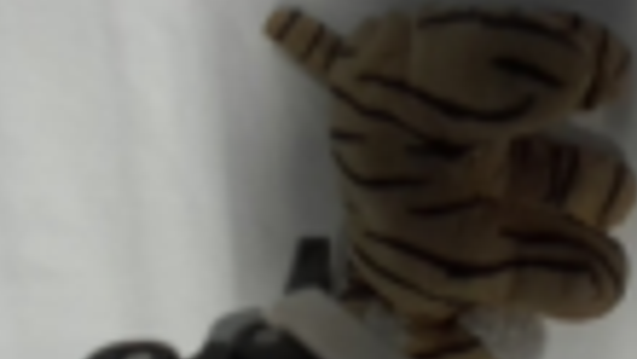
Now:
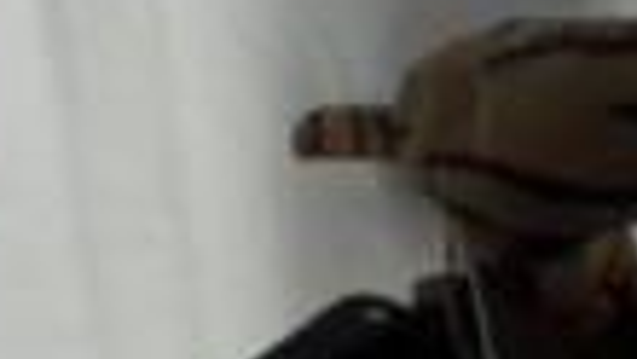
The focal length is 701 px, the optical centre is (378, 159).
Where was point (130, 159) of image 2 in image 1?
[14, 169]
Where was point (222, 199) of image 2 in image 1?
[135, 226]
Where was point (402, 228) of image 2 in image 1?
hidden
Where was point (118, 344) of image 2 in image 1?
out of view
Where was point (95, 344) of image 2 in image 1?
out of view
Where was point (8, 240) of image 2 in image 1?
out of view
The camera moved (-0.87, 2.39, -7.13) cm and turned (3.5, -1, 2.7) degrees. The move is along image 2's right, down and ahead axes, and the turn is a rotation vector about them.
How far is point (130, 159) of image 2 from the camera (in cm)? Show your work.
Same point in image 1: (14, 169)
Lens distortion: small
Without the rotation = (14, 169) rotated by (-3.5, 1, -2.7) degrees = (30, 228)
Shift in x = 30 - 130 = -100 px
Pixels from centre = 30 - 378 = -348 px
Depth = (focal length × move right - pixels from centre × move ahead) / shift = (701 × (-0.87) - (-348) × (-7.13)) / (-100) = (-609.87 - 2481.24) / (-100) = -3091.11 / (-100) = 30.9 cm
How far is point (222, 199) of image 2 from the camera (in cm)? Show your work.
Same point in image 1: (135, 226)
Lens distortion: small
Without the rotation = (135, 226) rotated by (-3.5, 1, -2.7) degrees = (151, 280)
Shift in y = 280 - 199 = 81 px
Pixels from centre = 280 - 159 = 121 px
Depth = (focal length × move down - pixels from centre × move ahead) / shift = (701 × 2.39 - 121 × (-7.13)) / 81 = (1675.39 - (-862.73)) / 81 = 2538.12 / 81 = 31.3 cm
